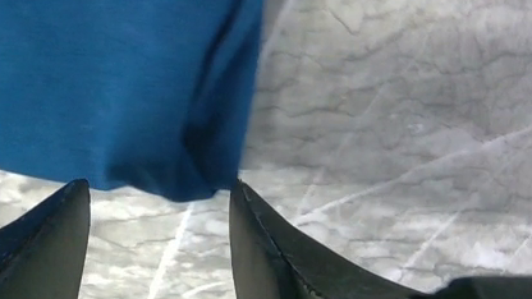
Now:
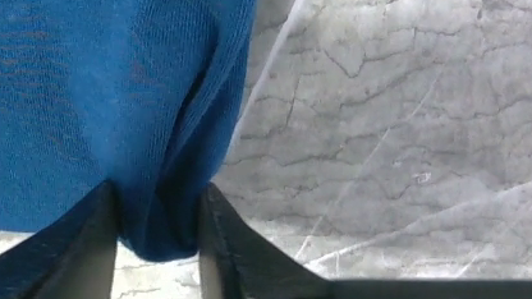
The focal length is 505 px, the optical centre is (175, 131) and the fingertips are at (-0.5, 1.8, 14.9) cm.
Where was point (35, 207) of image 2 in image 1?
[66, 153]
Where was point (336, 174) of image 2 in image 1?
[339, 125]
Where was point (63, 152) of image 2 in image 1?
[95, 100]
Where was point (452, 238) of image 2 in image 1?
[442, 187]
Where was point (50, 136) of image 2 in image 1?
[84, 87]
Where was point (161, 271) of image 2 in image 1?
[176, 220]
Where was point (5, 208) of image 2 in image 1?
[39, 154]
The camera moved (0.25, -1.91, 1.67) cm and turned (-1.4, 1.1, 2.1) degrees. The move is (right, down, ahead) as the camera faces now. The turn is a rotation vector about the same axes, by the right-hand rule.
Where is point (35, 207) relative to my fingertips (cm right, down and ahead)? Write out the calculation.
Same point in image 1: (66, 153)
Lens distortion: small
With the camera's turn undone = (66, 153) rotated by (1.4, -1.1, -2.1) degrees = (57, 145)
Disparity in y = 145 − 207 = -62 px
Pixels from centre = 145 − 131 = 14 px
Depth = (focal length × move down − pixels from centre × move ahead) ÷ disparity = (505 × (-1.91) − 14 × 1.67) ÷ (-62) = (-964.55 − 23.38) ÷ (-62) = -987.93 ÷ (-62) = 15.9 cm
Right of the camera = (x − centre x) × depth ÷ focal length = (35 − 175) × 15.9 ÷ 505 = -4.4 cm
Down from the camera = (y − centre y) × depth ÷ focal length = (207 − 131) × 15.9 ÷ 505 = 2.4 cm
Offset = (right, down, depth) − fingertips = (-4.4, 2.4, 15.9) − (-0.5, 1.8, 14.9) = (-3.9, 0.6, 1.0) cm
If I closed now, would that point be between the fingertips? maybe
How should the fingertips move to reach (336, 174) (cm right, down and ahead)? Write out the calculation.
Same point in image 1: (339, 125)
Lens distortion: small
With the camera's turn undone = (339, 125) rotated by (1.4, -1.1, -2.1) degrees = (328, 107)
Disparity in y = 107 − 174 = -67 px
Pixels from centre = 107 − 131 = -24 px
Depth = (focal length × move down − pixels from centre × move ahead) ÷ disparity = (505 × (-1.91) − (-24) × 1.67) ÷ (-67) = (-964.55 − (-40.08)) ÷ (-67) = -924.47 ÷ (-67) = 13.8 cm
Right of the camera = (x − centre x) × depth ÷ focal length = (336 − 175) × 13.8 ÷ 505 = 4.4 cm
Down from the camera = (y − centre y) × depth ÷ focal length = (174 − 131) × 13.8 ÷ 505 = 1.2 cm
Offset = (right, down, depth) − fingertips = (4.4, 1.2, 13.8) − (-0.5, 1.8, 14.9) = (4.9, -0.6, -1.1) cm
If I closed now, would that point be between the fingertips? maybe
